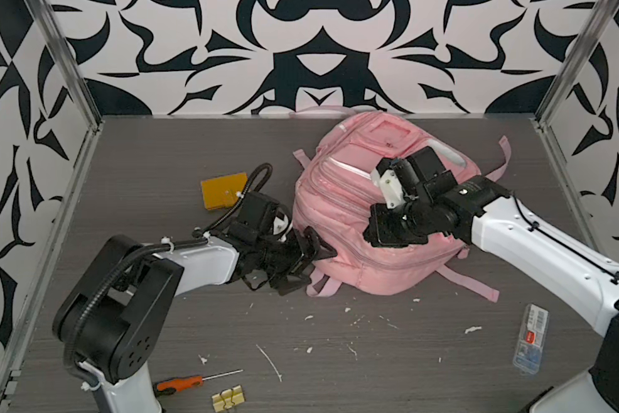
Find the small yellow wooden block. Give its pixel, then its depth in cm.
(223, 400), 78.6 cm
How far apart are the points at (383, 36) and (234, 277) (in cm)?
67.6
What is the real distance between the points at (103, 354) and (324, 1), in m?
0.826
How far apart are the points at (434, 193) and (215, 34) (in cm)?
68.1
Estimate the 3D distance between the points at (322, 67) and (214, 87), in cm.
28.2
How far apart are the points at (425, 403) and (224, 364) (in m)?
0.354
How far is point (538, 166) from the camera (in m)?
1.148
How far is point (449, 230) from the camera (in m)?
0.608
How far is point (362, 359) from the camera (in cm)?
85.7
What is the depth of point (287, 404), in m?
0.805
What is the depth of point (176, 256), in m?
0.564
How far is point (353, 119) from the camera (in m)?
1.158
